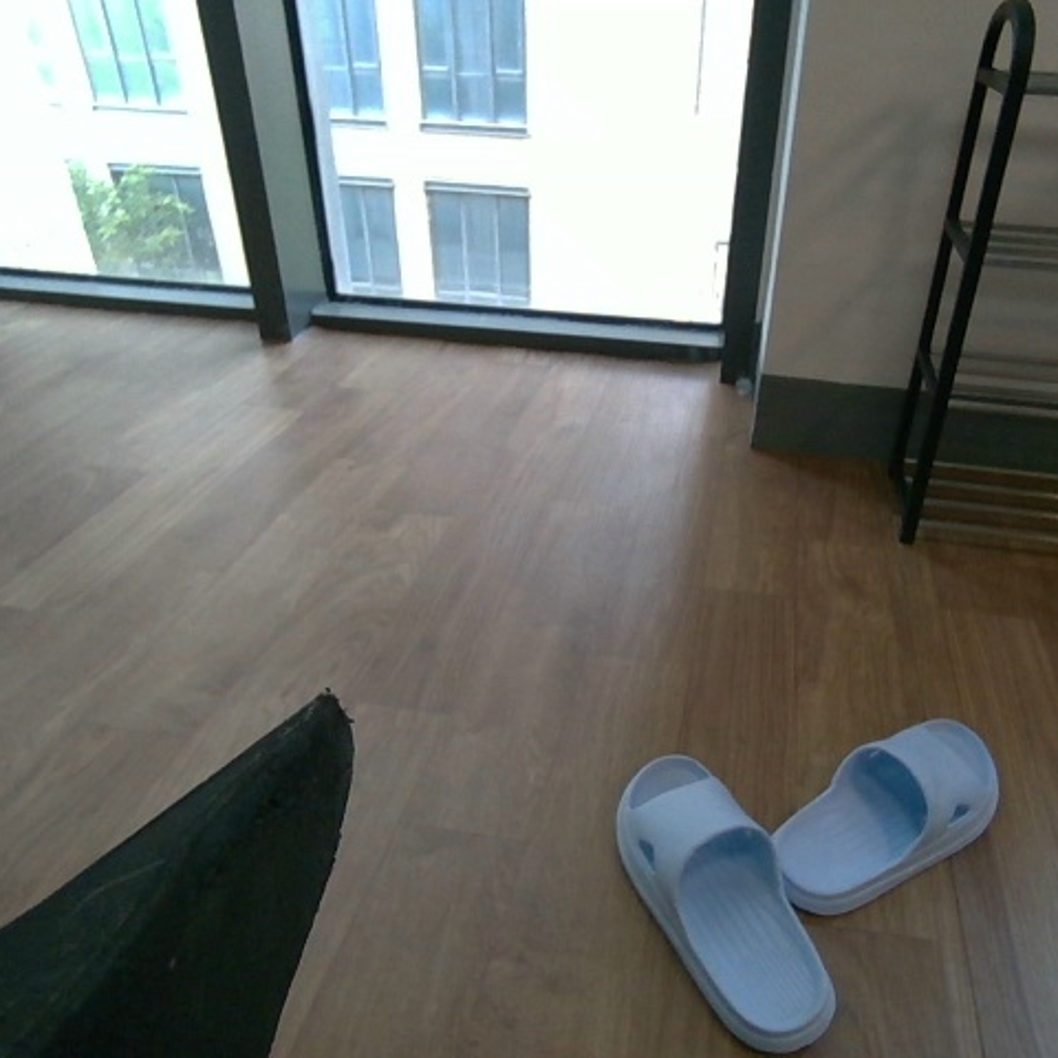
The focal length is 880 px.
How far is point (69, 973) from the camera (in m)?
0.061
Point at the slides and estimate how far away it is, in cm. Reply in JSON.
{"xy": [719, 900], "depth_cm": 62.3}
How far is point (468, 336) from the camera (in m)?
1.688
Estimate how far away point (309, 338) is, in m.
1.670
